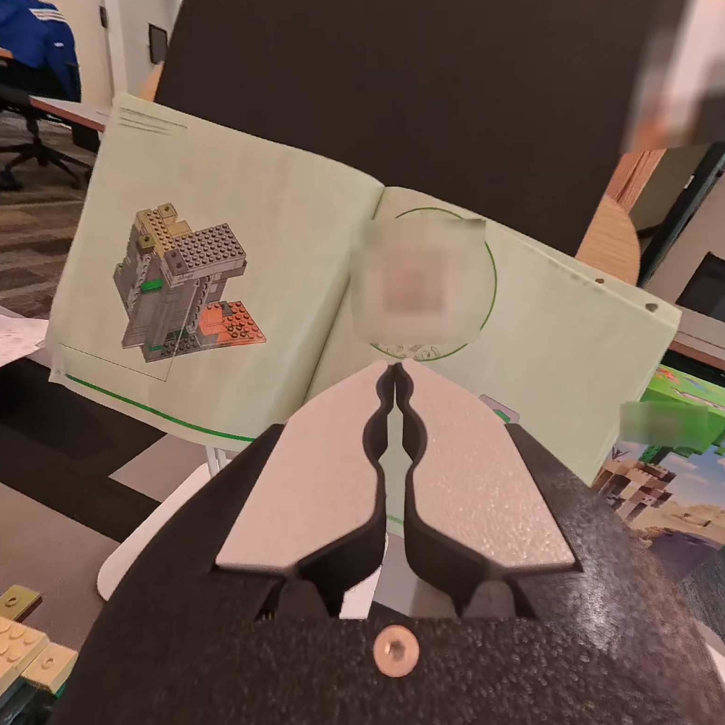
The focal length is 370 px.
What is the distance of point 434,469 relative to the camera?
8.0 cm

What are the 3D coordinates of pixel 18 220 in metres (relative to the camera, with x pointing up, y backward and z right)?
(0.830, -2.527, -2.037)

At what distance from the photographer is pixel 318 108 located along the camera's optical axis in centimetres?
24.0

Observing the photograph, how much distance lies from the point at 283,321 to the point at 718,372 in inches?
69.59

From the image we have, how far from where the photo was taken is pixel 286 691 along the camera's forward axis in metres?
0.044

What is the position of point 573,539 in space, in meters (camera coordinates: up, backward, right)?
(-0.032, -0.062, 0.038)

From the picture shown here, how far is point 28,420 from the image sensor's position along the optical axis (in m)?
0.442

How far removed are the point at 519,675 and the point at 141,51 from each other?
573.3 centimetres

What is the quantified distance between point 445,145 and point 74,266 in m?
0.258

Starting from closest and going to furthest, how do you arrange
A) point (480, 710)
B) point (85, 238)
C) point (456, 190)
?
point (480, 710) → point (456, 190) → point (85, 238)

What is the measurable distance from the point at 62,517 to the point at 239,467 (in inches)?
15.14

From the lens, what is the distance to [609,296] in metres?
0.204

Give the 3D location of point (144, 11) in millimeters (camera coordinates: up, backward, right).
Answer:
(3414, -4170, -2092)

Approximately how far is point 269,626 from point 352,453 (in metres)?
0.040

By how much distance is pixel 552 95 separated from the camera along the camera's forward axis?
0.211 metres

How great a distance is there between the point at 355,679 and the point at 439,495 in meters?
0.036

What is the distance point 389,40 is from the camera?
0.231m

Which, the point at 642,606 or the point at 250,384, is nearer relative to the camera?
the point at 642,606

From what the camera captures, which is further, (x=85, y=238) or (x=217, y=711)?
(x=85, y=238)

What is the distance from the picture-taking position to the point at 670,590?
0.053 metres

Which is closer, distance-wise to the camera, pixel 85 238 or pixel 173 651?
pixel 173 651

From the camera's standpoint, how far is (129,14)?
160.77 inches

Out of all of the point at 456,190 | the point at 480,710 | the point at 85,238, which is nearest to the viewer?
the point at 480,710
